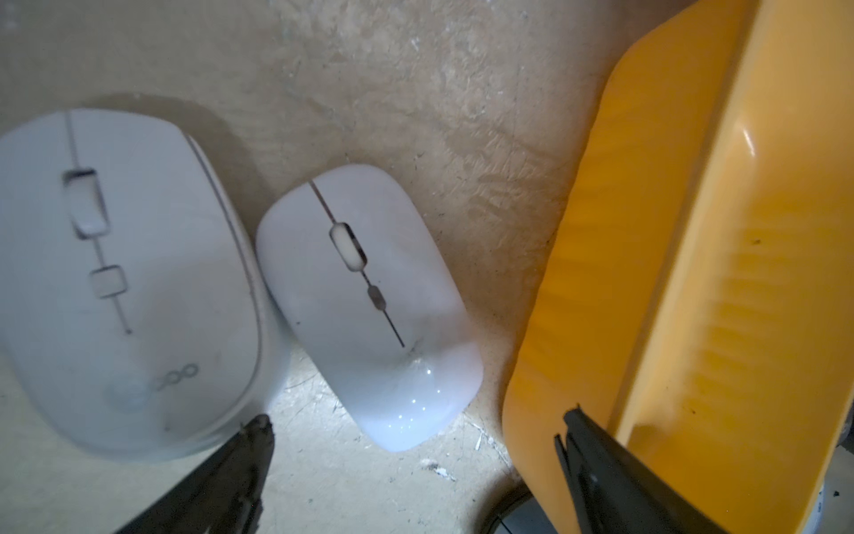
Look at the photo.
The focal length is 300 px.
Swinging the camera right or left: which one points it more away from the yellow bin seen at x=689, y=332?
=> Left
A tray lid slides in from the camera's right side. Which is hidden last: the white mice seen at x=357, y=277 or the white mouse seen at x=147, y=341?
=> The white mouse
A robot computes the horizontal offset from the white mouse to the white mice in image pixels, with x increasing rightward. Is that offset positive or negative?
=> Positive
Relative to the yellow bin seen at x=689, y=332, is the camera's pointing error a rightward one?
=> No
